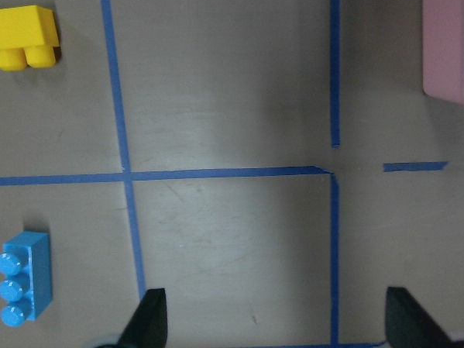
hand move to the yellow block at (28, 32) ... 23.1cm to the left, 16.3cm up and 20.8cm forward
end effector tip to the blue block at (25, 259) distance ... 36.0cm
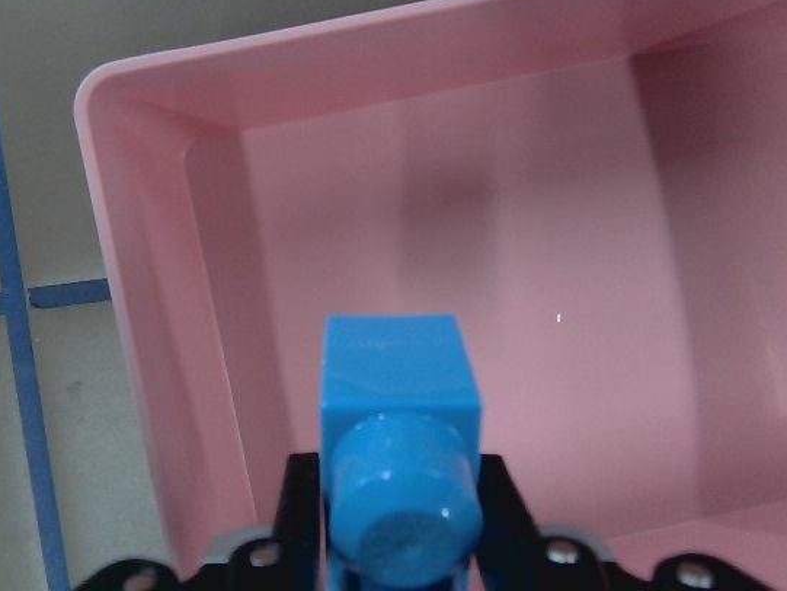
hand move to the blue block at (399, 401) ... 0.2cm to the left, 2.9cm up and 2.2cm back
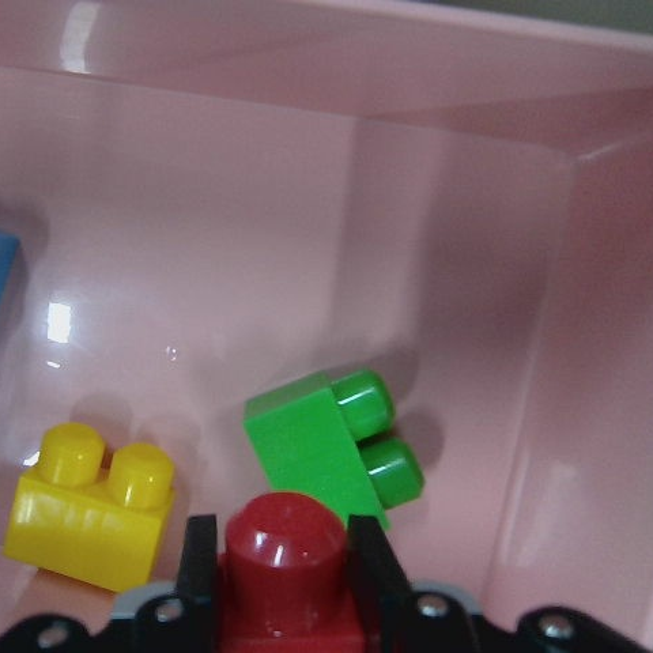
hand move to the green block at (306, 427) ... 1.6cm to the right, 0.8cm up and 8.9cm forward
